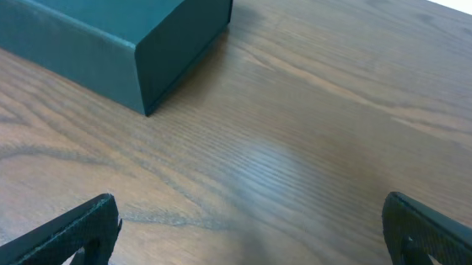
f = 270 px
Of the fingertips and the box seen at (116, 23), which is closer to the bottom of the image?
the fingertips
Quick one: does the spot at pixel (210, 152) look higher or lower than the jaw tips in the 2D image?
higher
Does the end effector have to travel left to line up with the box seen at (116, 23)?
yes
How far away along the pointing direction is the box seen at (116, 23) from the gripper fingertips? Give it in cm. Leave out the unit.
13.6
